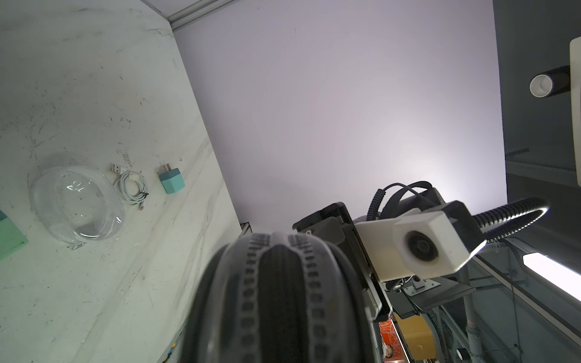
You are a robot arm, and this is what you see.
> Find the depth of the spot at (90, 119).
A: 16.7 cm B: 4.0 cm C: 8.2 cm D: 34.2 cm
D
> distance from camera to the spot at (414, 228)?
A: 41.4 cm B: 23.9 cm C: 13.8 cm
C
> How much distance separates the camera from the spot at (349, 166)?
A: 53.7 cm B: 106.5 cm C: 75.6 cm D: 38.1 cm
C
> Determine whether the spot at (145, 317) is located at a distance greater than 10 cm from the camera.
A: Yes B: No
A
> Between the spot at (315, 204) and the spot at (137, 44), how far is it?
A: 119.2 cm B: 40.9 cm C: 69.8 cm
C
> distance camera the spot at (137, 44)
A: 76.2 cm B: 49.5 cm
B
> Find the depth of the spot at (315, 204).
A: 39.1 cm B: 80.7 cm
B
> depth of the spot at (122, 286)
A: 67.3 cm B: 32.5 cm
B
